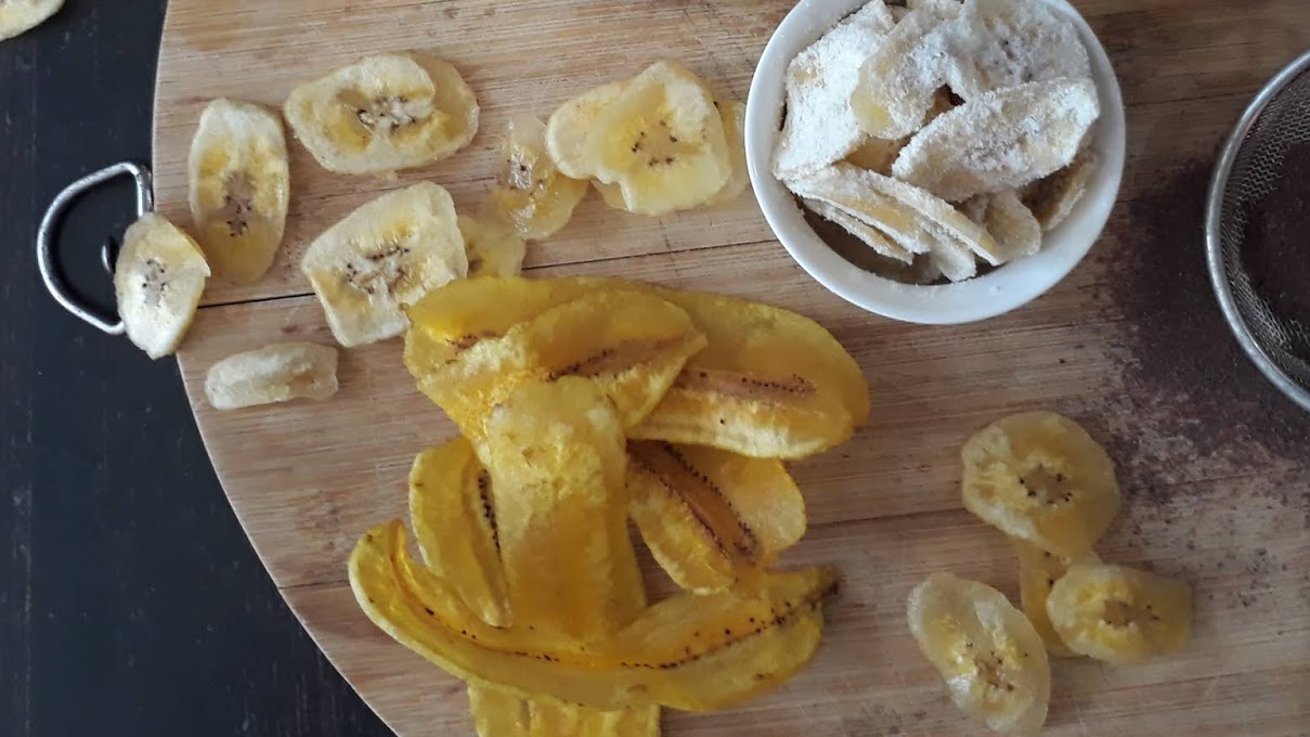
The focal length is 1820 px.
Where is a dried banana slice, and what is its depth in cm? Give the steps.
Pixel: (384, 115)
Edges: (288, 123), (476, 105)
Apparent size = √((476 - 288)² + (123 - 105)²) = 189 px
Actual size ≈ 4.5 cm
Distance from the camera = focal length · actual size / apparent size = 1820 · 4.5 / 189 = 43.3 cm
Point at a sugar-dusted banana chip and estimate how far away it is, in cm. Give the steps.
Pixel: (1001, 140)
Edges: (895, 176), (1097, 105)
Apparent size = √((1097 - 895)² + (176 - 105)²) = 214 px
Actual size ≈ 4.5 cm
Distance from the camera = focal length · actual size / apparent size = 1820 · 4.5 / 214 = 38.3 cm
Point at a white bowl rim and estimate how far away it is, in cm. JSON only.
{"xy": [880, 287], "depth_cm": 39.9}
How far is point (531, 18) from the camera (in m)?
0.44
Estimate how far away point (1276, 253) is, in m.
0.42
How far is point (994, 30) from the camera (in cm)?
39.5
